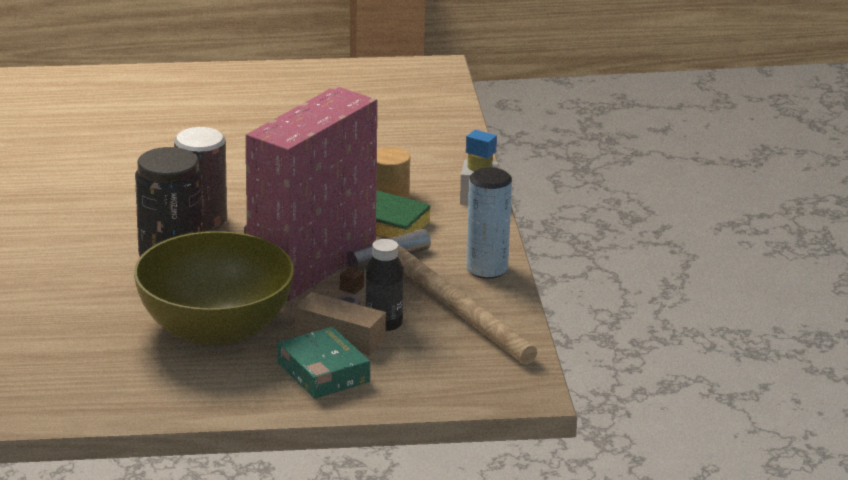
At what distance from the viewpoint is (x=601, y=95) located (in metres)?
5.679

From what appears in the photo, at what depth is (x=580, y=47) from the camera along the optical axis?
5.736 m

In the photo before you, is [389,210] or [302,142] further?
[389,210]

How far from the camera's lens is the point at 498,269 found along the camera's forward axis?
2.964 meters

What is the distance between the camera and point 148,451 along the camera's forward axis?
104.52 inches

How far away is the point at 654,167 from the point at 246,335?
2.679 meters

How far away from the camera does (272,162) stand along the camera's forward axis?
2.834 m

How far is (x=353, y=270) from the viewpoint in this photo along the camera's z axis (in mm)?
2937

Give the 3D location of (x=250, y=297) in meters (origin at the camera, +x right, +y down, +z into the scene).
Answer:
(-0.211, 0.070, 2.887)

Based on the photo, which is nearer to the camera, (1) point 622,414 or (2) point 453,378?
(2) point 453,378

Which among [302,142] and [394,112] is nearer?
[302,142]

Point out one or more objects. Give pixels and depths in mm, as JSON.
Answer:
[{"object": "can", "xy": [488, 222], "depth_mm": 2928}, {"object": "hammer", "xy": [448, 293], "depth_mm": 2891}]

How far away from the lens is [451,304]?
288.4 centimetres

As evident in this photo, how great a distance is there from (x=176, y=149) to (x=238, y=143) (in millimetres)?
326

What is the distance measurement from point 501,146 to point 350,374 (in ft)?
8.971

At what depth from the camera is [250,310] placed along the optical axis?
2.749 metres

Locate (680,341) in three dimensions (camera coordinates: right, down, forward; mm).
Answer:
(507, 201, 4684)

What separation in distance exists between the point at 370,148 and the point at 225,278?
24.5 centimetres
